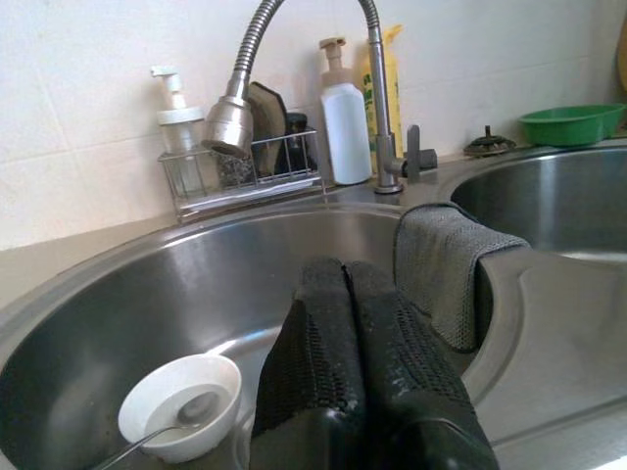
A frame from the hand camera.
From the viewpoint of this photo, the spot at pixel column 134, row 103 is 491 mm away.
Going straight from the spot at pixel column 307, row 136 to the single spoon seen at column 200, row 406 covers 333 mm.
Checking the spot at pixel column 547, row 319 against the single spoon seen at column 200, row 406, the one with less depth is the spot at pixel column 547, row 319.
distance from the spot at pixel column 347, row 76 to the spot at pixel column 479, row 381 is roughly 427 mm
